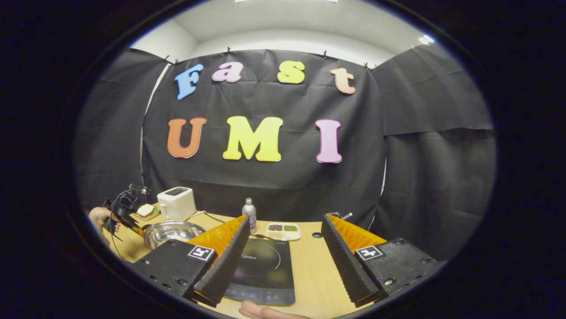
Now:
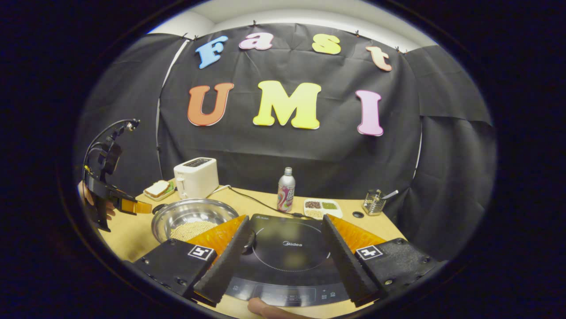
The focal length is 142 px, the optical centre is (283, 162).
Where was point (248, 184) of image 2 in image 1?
[220, 210]
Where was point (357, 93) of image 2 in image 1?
[317, 123]
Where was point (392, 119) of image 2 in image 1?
[353, 143]
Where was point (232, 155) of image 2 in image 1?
[206, 185]
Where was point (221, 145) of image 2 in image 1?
[196, 175]
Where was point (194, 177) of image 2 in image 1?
[174, 204]
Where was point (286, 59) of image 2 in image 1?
[253, 92]
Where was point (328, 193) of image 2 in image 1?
[291, 217]
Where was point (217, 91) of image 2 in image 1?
[192, 126]
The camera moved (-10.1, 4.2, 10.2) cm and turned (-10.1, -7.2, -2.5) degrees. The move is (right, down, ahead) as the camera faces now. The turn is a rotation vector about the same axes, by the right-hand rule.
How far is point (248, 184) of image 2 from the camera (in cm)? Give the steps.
Match in image 1: (220, 210)
Lens distortion: too large to triangulate
Depth by eye ≈ 81.2 cm
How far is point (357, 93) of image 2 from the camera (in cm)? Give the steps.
Match in image 1: (317, 123)
Lens distortion: too large to triangulate
Depth by eye ≈ 64.3 cm
